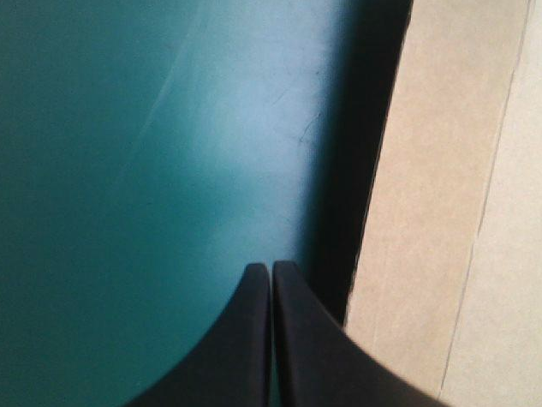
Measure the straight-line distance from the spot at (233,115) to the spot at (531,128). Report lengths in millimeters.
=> Roughly 171 millimeters
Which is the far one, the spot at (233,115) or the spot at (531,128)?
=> The spot at (531,128)
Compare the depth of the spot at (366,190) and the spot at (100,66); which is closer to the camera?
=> The spot at (100,66)
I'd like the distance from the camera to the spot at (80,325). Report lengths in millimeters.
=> Roughly 210 millimeters
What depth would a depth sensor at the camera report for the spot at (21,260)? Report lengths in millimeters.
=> Roughly 199 millimeters
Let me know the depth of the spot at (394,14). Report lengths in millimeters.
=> Roughly 217 millimeters
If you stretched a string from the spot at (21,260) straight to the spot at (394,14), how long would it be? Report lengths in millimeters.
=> Roughly 219 millimeters
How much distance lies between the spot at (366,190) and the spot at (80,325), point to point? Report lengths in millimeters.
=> Roughly 160 millimeters
